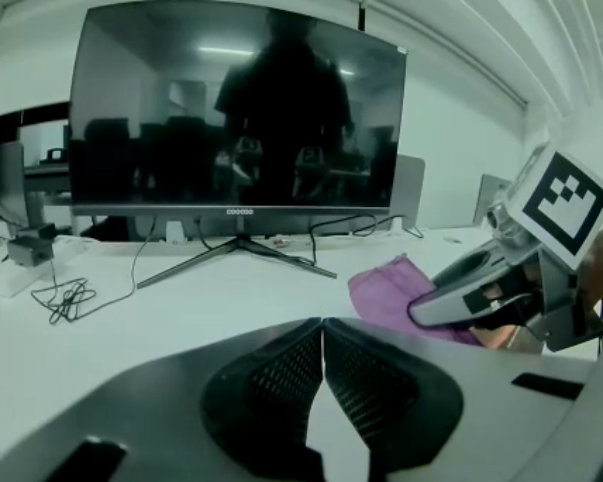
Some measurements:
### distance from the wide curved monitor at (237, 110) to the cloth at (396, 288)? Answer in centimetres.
roughly 32.7 cm

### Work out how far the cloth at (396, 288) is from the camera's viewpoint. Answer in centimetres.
Looks like 20.1 cm.

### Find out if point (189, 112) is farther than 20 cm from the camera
yep

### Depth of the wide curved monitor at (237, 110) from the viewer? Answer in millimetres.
Maybe 286 mm.

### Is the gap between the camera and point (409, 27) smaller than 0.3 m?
nope

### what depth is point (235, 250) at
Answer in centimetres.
Maybe 45.4 cm.

